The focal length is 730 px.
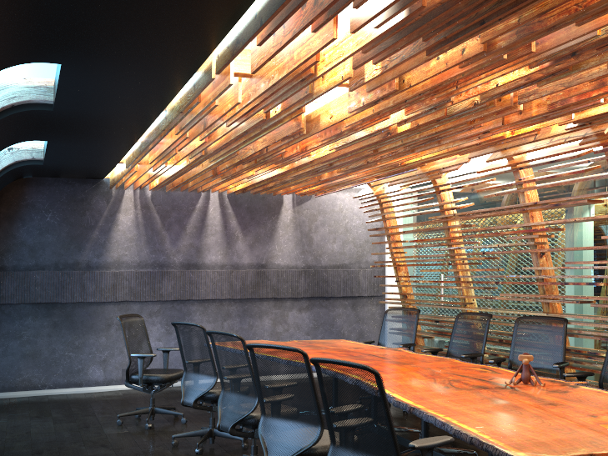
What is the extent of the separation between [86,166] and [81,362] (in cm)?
302

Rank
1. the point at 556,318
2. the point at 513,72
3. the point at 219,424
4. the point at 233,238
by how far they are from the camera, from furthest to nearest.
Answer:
the point at 233,238 → the point at 556,318 → the point at 219,424 → the point at 513,72

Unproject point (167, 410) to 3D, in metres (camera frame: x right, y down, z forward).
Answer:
(-1.50, 1.96, 8.64)

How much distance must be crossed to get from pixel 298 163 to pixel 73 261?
13.7ft

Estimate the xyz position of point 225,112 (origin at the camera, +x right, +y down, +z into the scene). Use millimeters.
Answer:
(-636, -929, 5873)

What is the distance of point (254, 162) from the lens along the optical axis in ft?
27.8

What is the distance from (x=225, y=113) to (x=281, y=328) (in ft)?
21.7

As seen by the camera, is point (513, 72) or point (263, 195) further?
point (263, 195)

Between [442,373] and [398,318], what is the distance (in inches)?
127

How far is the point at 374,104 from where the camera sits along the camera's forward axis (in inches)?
220

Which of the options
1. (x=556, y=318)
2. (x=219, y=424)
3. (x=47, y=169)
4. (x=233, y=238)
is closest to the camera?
(x=219, y=424)

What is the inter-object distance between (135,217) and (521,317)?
19.9 feet

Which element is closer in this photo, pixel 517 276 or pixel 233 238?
pixel 517 276

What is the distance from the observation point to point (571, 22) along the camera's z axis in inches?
147

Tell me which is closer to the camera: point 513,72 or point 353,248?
point 513,72

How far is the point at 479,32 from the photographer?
3.91 metres

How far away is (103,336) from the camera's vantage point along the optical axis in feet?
36.5

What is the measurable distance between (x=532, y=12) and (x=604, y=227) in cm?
524

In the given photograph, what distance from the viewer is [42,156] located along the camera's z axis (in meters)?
9.34

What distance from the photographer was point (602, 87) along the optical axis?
5225mm

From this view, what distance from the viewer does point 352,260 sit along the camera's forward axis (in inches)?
495

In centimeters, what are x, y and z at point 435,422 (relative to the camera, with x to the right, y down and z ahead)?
(75, 107, 441)

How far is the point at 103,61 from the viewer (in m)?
4.88
